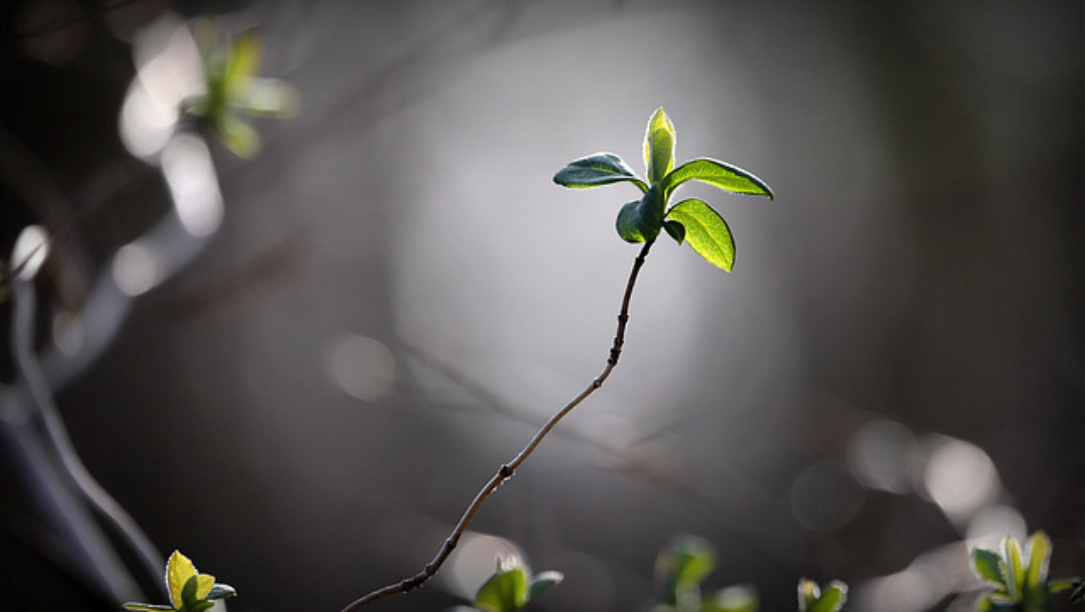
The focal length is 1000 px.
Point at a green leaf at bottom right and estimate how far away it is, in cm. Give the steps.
Position in the image: (706, 231)
Edges: (680, 202), (733, 265)
Size in pixels = √((733 - 680)² + (265 - 202)²) = 82 px
Physical size ≈ 2.1 cm
Depth = focal length × physical size / size in pixels = 1000 × 2.1 / 82 = 25.6 cm
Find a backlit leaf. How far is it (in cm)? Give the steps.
Position in the image: (716, 177)
Edges: (667, 175), (767, 183)
Size in pixels = √((767 - 667)² + (183 - 175)²) = 100 px
Physical size ≈ 2.6 cm
Depth = focal length × physical size / size in pixels = 1000 × 2.6 / 100 = 26.0 cm
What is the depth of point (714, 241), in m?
0.26
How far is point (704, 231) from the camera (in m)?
0.26
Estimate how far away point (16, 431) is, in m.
0.39
